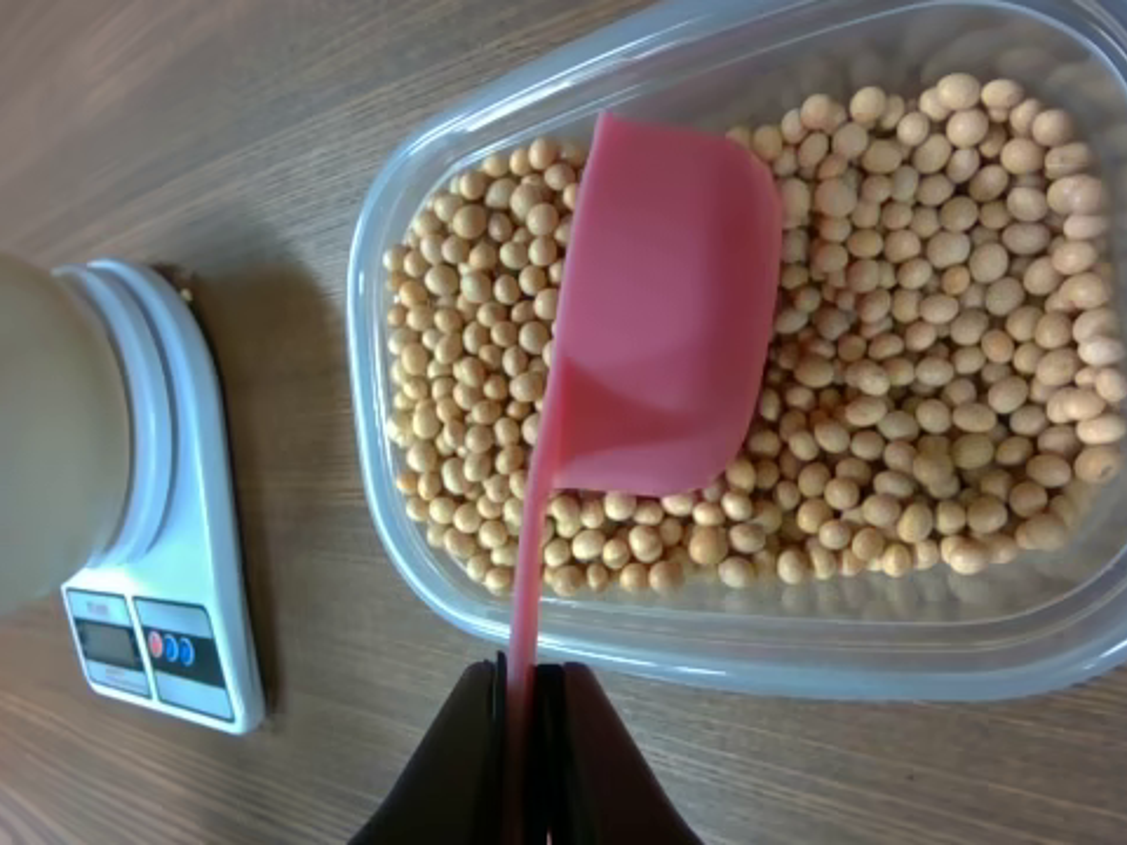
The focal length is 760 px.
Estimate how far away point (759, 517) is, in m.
0.153
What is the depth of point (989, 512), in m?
0.136
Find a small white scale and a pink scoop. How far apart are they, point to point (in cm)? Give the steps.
Small white scale: at (153, 599), depth ~ 35.2 cm
Pink scoop: at (675, 242), depth ~ 12.0 cm
Offset in the image plane ~ 22.7 cm
Depth offset = 35.2 - 12.0 = 23.2 cm
Straight-line distance = sqrt(offset in the image plane**2 + depth offset**2) = sqrt(22.7**2 + 23.2**2) = 32.5 cm
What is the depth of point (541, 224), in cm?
16.0
